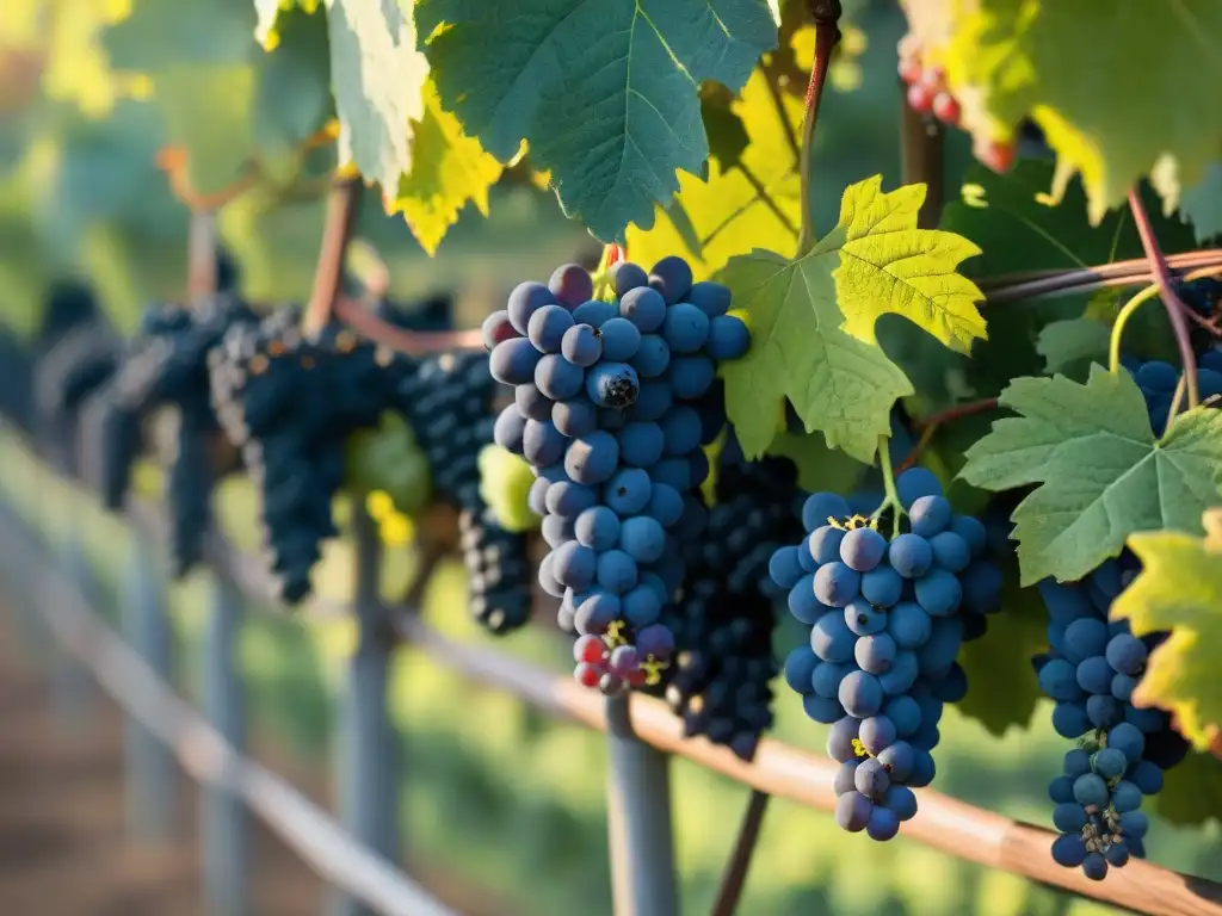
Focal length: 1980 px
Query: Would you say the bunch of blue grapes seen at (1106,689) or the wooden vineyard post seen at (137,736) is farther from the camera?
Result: The wooden vineyard post
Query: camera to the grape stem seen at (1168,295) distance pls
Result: 722 mm
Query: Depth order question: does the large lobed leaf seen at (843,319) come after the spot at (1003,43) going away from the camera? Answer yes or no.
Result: Yes
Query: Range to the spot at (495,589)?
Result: 1033 mm
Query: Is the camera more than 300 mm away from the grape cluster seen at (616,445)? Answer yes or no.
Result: Yes
